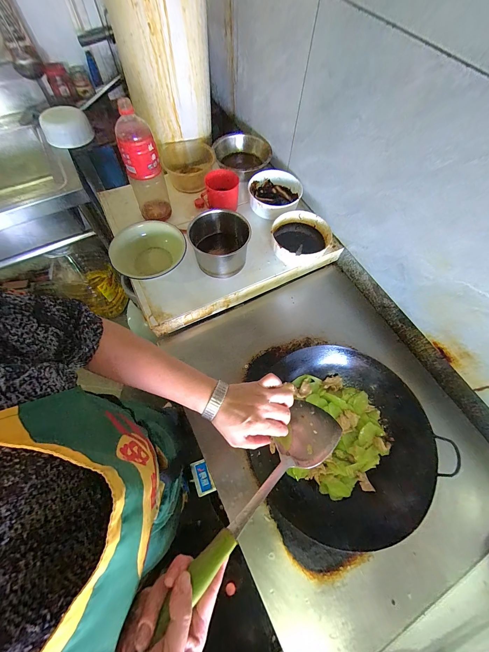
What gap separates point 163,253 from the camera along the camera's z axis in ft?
2.576

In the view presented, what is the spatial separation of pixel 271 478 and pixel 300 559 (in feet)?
0.962

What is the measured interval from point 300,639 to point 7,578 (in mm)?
560

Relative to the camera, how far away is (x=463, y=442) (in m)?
0.618

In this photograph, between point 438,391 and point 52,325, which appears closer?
point 52,325

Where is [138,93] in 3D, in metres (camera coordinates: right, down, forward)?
(-0.359, -0.788, 0.852)

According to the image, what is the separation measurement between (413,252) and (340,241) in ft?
0.767

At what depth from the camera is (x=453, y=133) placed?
1.369ft

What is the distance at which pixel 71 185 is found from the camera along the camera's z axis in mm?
935

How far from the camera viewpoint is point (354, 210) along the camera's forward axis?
0.682 meters

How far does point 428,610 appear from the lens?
48.5cm

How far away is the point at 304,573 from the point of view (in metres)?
0.496

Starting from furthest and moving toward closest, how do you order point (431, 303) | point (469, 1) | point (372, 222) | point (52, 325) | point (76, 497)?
point (372, 222)
point (431, 303)
point (469, 1)
point (52, 325)
point (76, 497)

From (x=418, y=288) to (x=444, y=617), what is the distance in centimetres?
66.1

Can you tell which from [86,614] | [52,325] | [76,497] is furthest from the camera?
[52,325]

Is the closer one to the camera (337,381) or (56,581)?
(56,581)

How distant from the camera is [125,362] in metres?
0.359

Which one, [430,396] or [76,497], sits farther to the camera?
[430,396]

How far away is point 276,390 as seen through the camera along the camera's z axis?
37.5cm

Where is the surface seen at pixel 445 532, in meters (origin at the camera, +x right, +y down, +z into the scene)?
(0.425, 0.435, 0.530)

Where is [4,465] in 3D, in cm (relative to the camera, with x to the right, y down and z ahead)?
(-19.2, 11.1, 20.0)

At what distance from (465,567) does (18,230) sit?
5.393ft

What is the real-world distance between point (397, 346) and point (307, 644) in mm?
675
